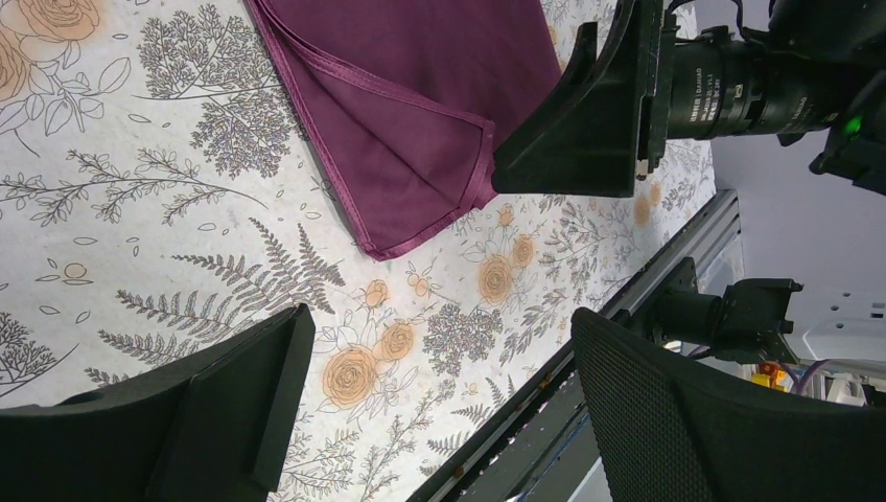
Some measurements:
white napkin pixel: Not in this picture.
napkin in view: Yes.
